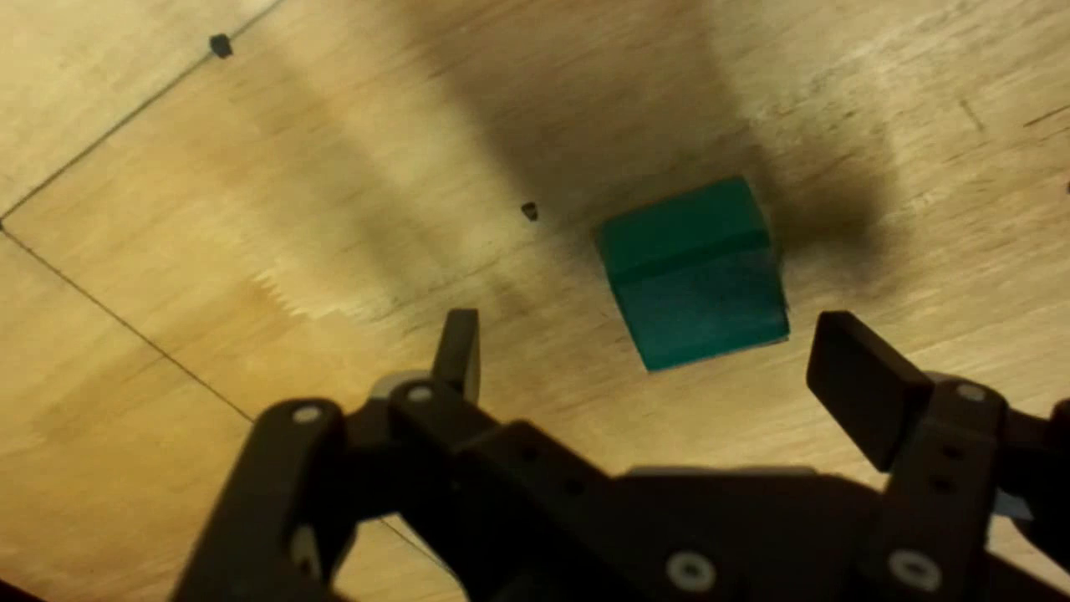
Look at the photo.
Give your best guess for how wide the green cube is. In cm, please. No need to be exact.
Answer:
~4 centimetres
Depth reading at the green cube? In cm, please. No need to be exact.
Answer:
~15 centimetres
